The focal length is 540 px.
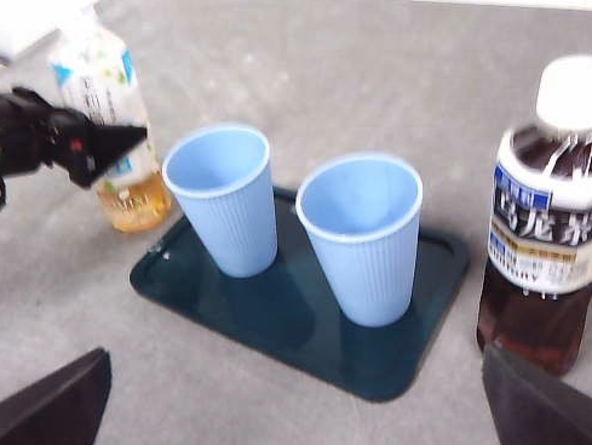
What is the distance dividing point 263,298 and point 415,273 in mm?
125

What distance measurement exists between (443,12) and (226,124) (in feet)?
1.09

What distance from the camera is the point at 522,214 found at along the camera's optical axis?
26.4cm

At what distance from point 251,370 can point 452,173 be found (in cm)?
26.2

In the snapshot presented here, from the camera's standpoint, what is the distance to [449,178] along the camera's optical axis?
509 mm

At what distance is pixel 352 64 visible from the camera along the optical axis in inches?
26.94

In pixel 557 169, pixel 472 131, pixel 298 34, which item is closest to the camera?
pixel 557 169

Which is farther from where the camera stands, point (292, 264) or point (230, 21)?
point (230, 21)

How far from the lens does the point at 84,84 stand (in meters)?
0.42

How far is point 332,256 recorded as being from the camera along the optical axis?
353 millimetres

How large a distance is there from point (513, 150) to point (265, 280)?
248mm

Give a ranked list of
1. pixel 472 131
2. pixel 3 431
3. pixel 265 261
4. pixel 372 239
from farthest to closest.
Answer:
pixel 472 131, pixel 265 261, pixel 372 239, pixel 3 431

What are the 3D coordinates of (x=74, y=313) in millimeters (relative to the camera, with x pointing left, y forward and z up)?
(192, 474, -79)

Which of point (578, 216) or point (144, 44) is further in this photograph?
point (144, 44)

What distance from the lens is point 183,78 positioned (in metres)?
0.74

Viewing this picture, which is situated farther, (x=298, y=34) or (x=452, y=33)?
(x=298, y=34)

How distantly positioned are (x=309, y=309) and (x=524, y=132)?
0.22m

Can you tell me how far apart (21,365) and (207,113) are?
1.158 ft

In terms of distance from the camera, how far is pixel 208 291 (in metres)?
0.46

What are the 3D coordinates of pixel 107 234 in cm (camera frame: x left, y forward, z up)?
(18.6, 54.0, -1.2)

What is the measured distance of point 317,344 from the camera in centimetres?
40.4

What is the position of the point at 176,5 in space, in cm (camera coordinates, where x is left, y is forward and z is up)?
(19.7, 90.9, 35.7)

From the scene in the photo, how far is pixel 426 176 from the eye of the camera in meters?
0.52
